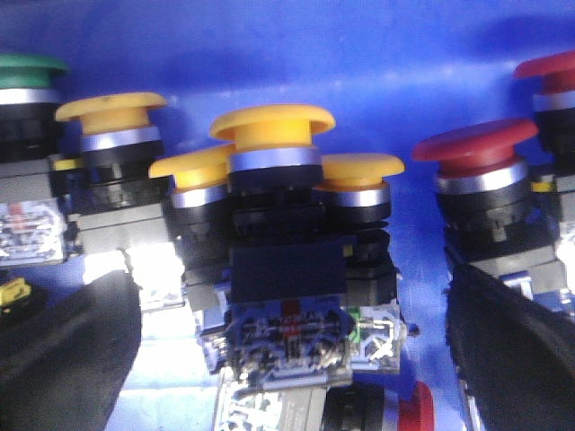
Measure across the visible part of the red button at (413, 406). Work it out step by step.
True size ≈ 1.1 cm
Endpoints: (400, 406), (433, 406)
Size in the image = 433 − 400 = 33 px
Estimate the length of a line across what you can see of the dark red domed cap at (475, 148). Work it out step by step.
True size ≈ 1.5 cm
Endpoints: (470, 126), (482, 173)
Size in the image = √((482 − 470)² + (173 − 126)²) = 49 px
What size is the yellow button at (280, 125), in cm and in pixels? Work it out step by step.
True size ≈ 3.7 cm
Endpoints: (209, 132), (335, 121)
Size in the image = √((335 − 209)² + (132 − 121)²) = 126 px
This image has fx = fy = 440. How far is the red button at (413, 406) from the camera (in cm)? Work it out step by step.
Distance = focal length × true size / size in the image = 440 × 1.1 / 33 = 14.7 cm
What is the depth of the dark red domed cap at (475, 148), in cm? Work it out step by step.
Distance = focal length × true size / size in the image = 440 × 1.5 / 49 = 13.5 cm
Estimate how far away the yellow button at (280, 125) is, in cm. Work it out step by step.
Distance = focal length × true size / size in the image = 440 × 3.7 / 126 = 12.9 cm
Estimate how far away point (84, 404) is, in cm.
8.0
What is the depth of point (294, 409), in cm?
16.1
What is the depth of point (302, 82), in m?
0.17
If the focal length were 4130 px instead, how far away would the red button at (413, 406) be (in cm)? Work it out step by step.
Distance = focal length × true size / size in the image = 4130 × 1.1 / 33 = 137.7 cm
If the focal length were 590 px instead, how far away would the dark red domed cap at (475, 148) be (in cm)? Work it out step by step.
Distance = focal length × true size / size in the image = 590 × 1.5 / 49 = 18.1 cm
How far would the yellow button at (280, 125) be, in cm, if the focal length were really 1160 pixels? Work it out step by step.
Distance = focal length × true size / size in the image = 1160 × 3.7 / 126 = 34.1 cm
